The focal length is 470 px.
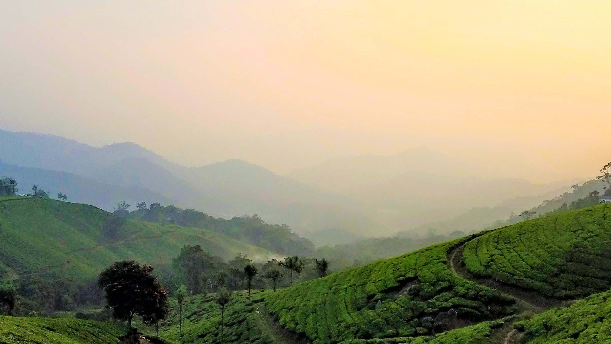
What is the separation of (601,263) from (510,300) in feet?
39.8

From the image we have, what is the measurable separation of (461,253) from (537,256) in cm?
1351

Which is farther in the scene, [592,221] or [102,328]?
[592,221]

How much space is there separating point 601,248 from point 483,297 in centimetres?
1626

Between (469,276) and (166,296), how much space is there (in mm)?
40211

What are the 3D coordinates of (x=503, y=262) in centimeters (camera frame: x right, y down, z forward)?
(2652, 1214, 6064)

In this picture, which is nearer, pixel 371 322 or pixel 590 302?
pixel 590 302

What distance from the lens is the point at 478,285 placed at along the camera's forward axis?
5717 cm

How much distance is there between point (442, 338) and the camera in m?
46.6

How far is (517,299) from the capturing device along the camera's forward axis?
53034 millimetres

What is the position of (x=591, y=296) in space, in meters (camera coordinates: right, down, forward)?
(28.70, 12.47, 44.91)

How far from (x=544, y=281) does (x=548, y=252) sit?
6622 mm

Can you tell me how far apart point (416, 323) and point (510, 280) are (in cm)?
1297

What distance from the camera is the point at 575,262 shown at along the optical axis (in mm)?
55067

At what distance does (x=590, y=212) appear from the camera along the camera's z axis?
67271 mm

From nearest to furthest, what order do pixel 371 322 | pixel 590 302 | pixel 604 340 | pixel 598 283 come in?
pixel 604 340 → pixel 590 302 → pixel 598 283 → pixel 371 322

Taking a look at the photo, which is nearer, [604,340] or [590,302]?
[604,340]

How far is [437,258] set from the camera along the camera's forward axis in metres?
69.4

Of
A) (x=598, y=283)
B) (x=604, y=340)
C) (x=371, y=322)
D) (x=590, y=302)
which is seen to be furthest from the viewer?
(x=371, y=322)

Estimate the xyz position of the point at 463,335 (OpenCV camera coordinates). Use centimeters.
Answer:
(1572, 1621, 4521)

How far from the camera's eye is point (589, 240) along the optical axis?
57.9 m

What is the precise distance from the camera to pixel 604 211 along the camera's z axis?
215ft

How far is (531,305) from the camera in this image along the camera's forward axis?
51.4 meters
